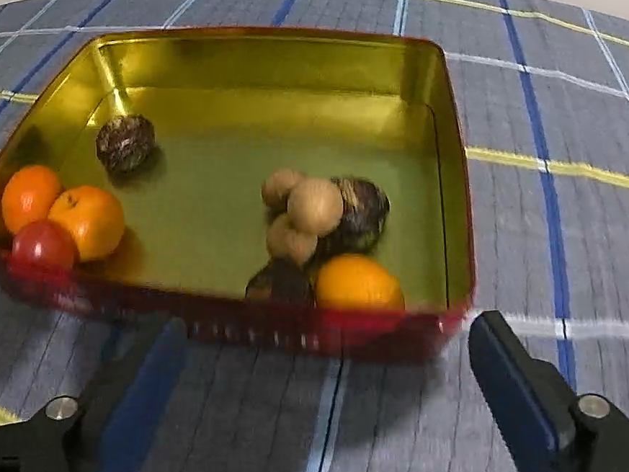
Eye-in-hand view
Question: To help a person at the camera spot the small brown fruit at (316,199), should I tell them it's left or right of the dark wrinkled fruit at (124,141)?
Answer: right

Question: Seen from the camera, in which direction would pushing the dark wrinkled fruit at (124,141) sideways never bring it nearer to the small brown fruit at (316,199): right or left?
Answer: left

